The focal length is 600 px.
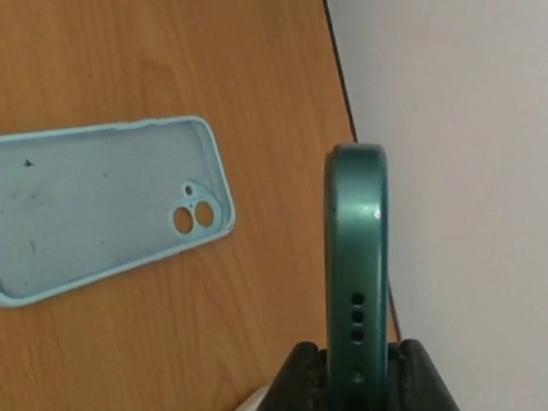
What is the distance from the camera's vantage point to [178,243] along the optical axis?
13.80 inches

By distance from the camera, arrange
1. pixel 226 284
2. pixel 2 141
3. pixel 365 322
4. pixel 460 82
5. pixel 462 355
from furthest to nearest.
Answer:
pixel 462 355
pixel 460 82
pixel 226 284
pixel 2 141
pixel 365 322

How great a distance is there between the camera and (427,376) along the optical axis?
7.8 cm

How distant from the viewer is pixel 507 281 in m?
0.468

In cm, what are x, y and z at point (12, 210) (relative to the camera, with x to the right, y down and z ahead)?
(-11.8, 0.1, 28.5)

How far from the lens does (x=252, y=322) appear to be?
388 millimetres

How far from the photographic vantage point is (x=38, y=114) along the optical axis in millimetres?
304

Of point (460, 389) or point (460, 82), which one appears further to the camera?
point (460, 389)

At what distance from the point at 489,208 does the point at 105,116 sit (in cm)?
30.4

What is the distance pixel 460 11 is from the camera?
462 mm

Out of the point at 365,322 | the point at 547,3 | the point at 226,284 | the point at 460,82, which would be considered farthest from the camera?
the point at 460,82

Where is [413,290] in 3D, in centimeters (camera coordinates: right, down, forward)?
(12.5, 7.6, 52.8)

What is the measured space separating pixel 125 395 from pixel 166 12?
225mm

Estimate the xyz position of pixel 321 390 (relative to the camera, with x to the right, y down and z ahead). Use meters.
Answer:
(0.007, 0.025, 0.082)

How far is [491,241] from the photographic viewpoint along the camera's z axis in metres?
0.473

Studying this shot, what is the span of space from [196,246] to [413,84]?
249 millimetres

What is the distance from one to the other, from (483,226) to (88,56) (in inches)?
12.74

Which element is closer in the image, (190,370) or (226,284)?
(190,370)

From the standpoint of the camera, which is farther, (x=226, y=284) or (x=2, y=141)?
(x=226, y=284)

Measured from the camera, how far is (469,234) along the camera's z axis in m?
0.484

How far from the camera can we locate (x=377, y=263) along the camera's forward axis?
8.0 centimetres

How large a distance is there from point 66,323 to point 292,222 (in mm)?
180
